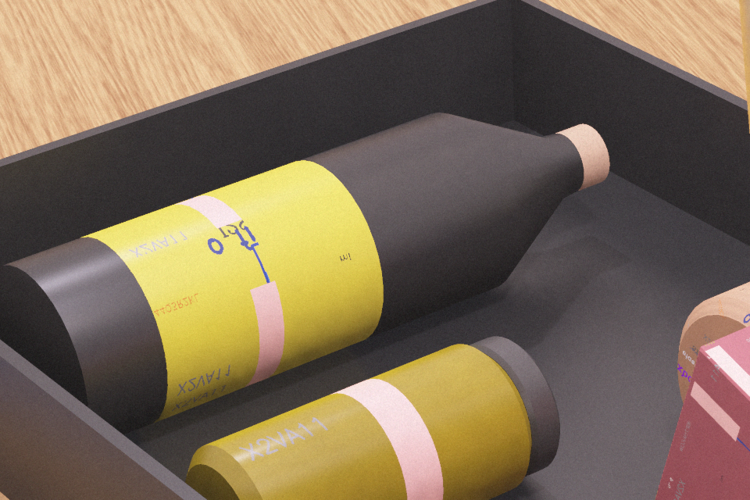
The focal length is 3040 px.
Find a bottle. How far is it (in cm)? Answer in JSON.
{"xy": [288, 263], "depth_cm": 134.1}
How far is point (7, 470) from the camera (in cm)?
130.6
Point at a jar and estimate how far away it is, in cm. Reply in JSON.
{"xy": [398, 435], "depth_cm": 123.2}
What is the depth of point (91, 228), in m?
1.48
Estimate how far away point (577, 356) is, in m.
1.40
